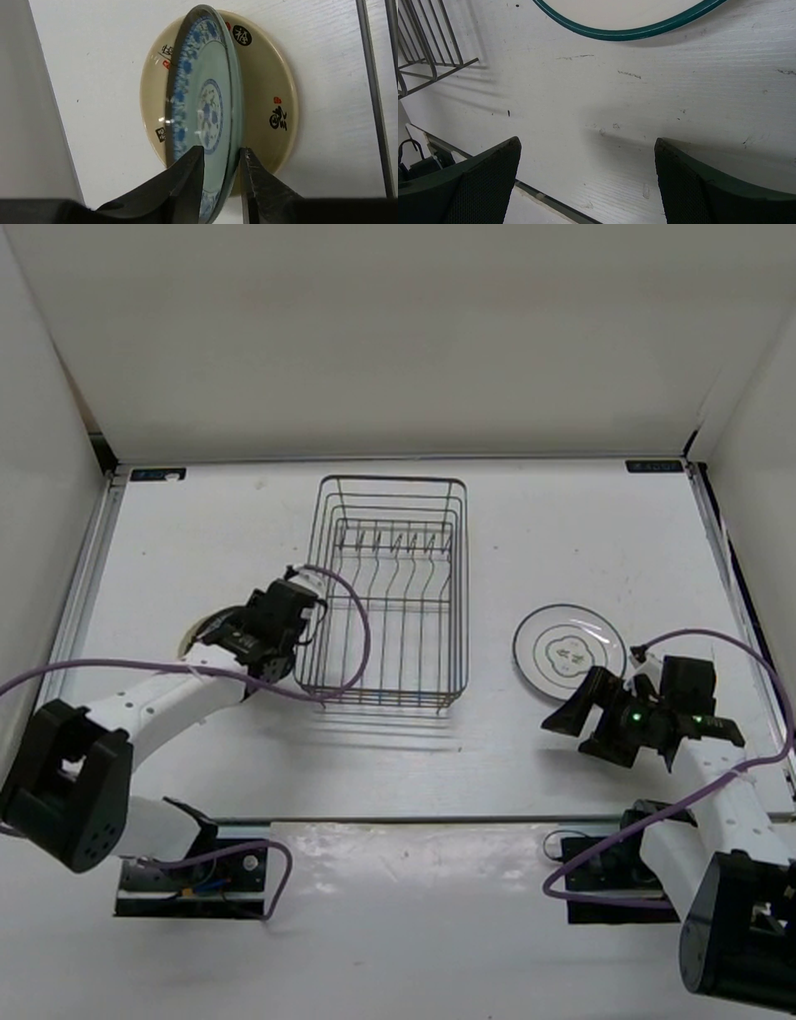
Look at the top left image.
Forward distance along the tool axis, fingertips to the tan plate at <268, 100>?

6.4cm

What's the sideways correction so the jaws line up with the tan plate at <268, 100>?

Right by 3.2cm

